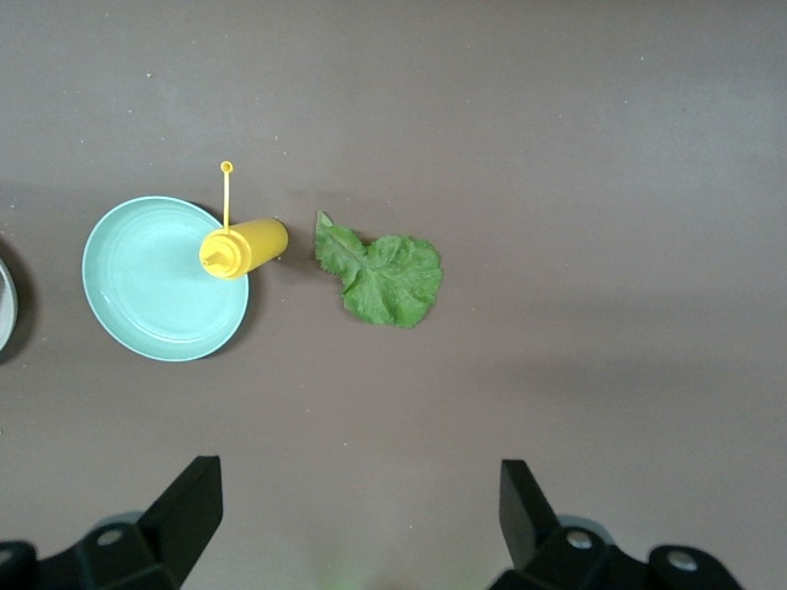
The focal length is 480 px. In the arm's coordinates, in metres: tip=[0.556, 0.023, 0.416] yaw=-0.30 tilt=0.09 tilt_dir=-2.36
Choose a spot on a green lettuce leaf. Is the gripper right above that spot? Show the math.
Green lettuce leaf: pixel (391, 277)
Where the gripper would land: (398, 281)
Error right in the picture ≈ -0.008 m
Error up in the picture ≈ 0.005 m
Picture right, in the arm's axes = (cos(yaw), sin(yaw)) = (cos(-0.30), sin(-0.30)) = (0.955, -0.296)
Picture up, in the arm's axes = (-sin(yaw), cos(yaw)) = (0.296, 0.955)
Move = error right * picture right + error up * picture up = -0.008 * (0.955, -0.296) + 0.005 * (0.296, 0.955) = (-0.006, 0.007) m
Goal = tip + move = (0.556, 0.023) + (-0.006, 0.007) = (0.550, 0.030) m
Length of the move = sqrt((-0.006)^2 + 0.007^2) = 0.009 m
Lined up (within 0.02 m)? 0.009 < 0.02, so yes
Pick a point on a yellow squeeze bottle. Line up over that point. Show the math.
Yellow squeeze bottle: pixel (234, 251)
Where the gripper would land: (398, 281)
Error right in the picture ≈ -0.141 m
Error up in the picture ≈ 0.051 m
Picture right, in the arm's axes = (cos(yaw), sin(yaw)) = (cos(-0.30), sin(-0.30)) = (0.955, -0.296)
Picture up, in the arm's axes = (-sin(yaw), cos(yaw)) = (0.296, 0.955)
Move = error right * picture right + error up * picture up = -0.141 * (0.955, -0.296) + 0.051 * (0.296, 0.955) = (-0.120, 0.090) m
Goal = tip + move = (0.556, 0.023) + (-0.120, 0.090) = (0.436, 0.113) m
Length of the move = sqrt((-0.120)^2 + 0.090^2) = 0.150 m
Lined up before moving (within 0.02 m)? 0.150 >= 0.02, so no
